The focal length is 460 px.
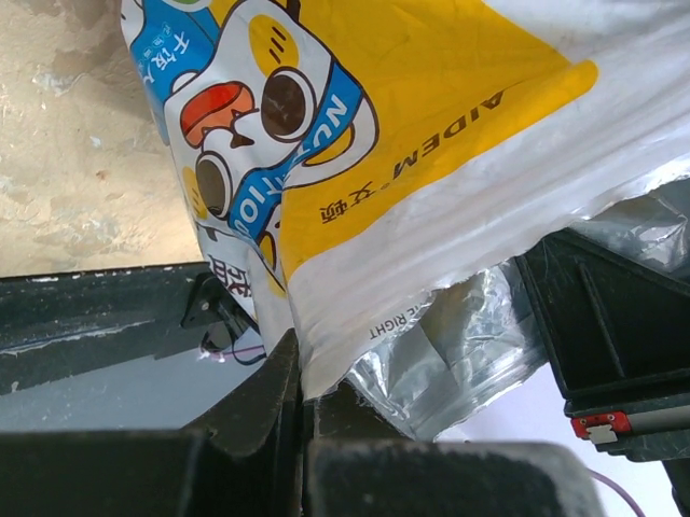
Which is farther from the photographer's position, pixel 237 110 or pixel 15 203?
pixel 15 203

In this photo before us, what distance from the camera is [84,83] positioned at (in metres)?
0.273

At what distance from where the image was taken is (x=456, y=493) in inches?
1.20

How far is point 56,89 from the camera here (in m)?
0.262

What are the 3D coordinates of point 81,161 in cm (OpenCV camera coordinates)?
(-17.5, -6.5, 30.0)

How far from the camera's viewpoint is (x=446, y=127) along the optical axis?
0.390 ft

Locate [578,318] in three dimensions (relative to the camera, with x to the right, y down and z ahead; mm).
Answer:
(98, 25, 197)

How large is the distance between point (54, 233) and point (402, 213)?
29.7cm

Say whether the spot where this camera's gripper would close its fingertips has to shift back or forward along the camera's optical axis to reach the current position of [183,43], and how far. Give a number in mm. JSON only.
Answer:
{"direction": "forward", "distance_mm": 20}

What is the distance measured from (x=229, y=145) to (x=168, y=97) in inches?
1.44

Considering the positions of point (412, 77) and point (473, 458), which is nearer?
point (473, 458)

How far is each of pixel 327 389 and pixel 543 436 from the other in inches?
28.37

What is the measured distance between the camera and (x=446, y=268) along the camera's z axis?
0.105m

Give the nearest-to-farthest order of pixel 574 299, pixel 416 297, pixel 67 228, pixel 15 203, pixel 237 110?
pixel 416 297 < pixel 237 110 < pixel 574 299 < pixel 15 203 < pixel 67 228

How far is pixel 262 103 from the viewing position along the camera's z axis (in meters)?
0.153

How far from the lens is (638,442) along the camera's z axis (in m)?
0.171

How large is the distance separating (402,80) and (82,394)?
1.459 ft

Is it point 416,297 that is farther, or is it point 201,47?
point 201,47

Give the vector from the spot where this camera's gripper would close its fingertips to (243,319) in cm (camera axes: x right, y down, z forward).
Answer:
(-10.9, 4.6, 39.7)

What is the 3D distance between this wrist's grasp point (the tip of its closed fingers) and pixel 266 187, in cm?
5.1

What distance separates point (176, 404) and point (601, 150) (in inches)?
23.95

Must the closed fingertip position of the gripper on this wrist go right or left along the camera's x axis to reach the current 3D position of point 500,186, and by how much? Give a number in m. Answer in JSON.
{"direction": "right", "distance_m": 0.048}

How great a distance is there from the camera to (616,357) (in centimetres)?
18.6

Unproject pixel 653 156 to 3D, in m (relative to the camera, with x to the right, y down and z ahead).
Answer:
(0.068, -0.022, 0.103)

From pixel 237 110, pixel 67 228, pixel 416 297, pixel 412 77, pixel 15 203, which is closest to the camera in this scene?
pixel 416 297

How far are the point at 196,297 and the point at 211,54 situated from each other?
0.354 m

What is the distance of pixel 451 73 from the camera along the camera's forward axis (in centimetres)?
12.6
